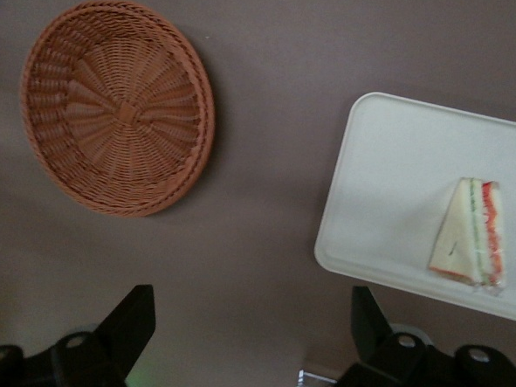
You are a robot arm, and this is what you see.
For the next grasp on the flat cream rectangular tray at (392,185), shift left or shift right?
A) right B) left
A)
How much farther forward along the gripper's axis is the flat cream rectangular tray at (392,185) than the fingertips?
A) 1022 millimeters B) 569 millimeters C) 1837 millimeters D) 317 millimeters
D)
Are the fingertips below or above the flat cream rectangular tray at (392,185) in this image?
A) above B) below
B)
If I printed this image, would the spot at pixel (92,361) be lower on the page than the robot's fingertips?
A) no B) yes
B)
